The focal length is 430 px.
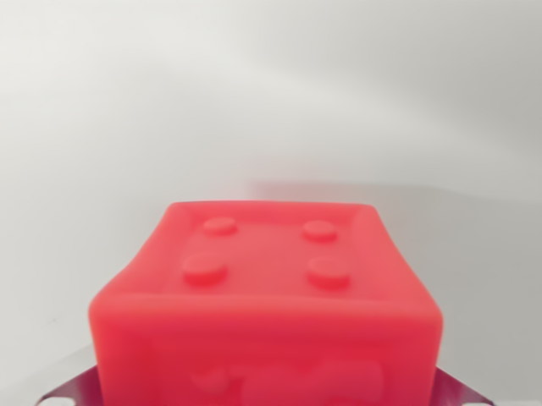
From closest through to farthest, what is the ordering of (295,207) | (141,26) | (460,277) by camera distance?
(295,207), (141,26), (460,277)

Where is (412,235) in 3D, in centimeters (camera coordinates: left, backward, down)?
(-4.6, -14.6, 1.1)

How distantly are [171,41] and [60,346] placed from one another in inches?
4.55

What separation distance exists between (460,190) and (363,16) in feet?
0.208

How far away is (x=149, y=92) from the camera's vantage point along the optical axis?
133 millimetres

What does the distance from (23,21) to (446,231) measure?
0.148m

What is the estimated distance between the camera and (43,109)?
0.443 feet

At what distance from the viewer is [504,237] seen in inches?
5.75

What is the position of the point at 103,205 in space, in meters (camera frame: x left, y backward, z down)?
(0.058, -0.143, 0.000)

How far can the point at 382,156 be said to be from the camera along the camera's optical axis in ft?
0.455

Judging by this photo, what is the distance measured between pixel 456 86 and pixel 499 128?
20 millimetres

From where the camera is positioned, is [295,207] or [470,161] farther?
[470,161]

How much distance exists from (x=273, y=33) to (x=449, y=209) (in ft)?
0.263

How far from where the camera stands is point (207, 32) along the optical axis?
5.06 inches

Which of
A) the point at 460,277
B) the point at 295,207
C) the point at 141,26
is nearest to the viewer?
the point at 295,207

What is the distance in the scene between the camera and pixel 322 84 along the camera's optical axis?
132 millimetres

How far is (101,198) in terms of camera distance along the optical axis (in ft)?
0.469

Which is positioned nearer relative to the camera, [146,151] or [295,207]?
[295,207]

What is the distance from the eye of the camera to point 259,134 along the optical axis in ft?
0.449

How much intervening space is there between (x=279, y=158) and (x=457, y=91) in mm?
59

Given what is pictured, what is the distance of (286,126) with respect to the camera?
5.36 inches

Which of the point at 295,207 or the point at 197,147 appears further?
the point at 197,147

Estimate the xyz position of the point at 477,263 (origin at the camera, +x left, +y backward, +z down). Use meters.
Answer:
(-0.069, -0.149, 0.020)
